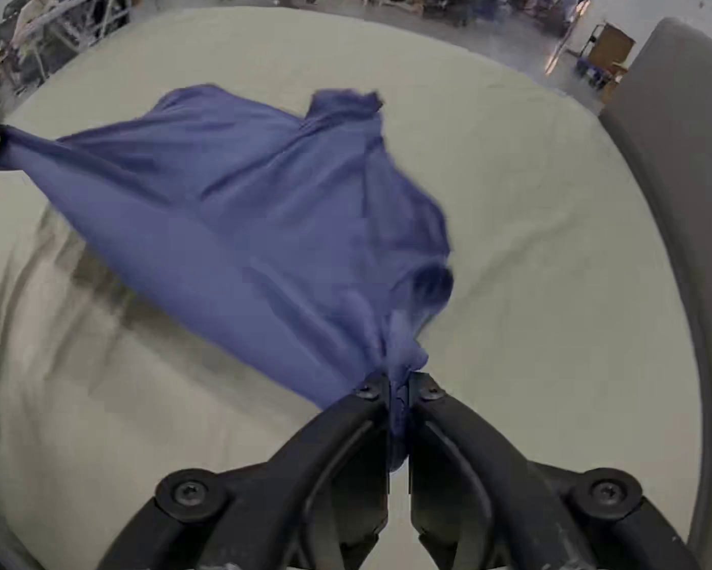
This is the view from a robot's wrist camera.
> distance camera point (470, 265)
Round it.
About 12 inches.
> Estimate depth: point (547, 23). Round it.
About 136 inches.
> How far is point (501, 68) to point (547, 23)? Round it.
About 267 inches.
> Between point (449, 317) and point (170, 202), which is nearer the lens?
Point (170, 202).
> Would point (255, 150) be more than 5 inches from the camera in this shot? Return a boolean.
True
